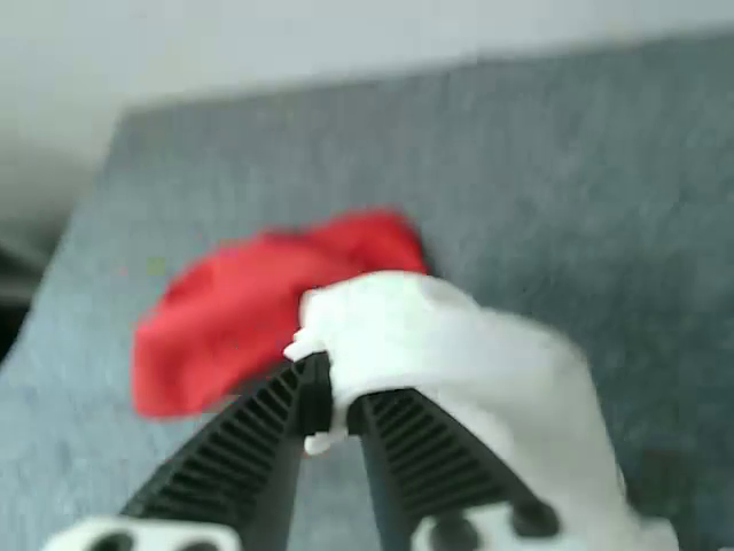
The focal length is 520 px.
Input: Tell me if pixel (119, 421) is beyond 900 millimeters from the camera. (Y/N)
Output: N
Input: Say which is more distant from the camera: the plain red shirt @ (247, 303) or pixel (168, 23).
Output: pixel (168, 23)
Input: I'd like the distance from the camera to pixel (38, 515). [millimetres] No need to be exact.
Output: 367 millimeters
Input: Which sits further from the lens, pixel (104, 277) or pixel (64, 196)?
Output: pixel (64, 196)
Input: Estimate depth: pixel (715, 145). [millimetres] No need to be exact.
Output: 325 millimeters
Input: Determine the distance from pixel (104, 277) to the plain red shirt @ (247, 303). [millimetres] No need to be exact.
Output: 228 millimeters
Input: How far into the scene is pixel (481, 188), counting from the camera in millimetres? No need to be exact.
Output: 368 millimeters
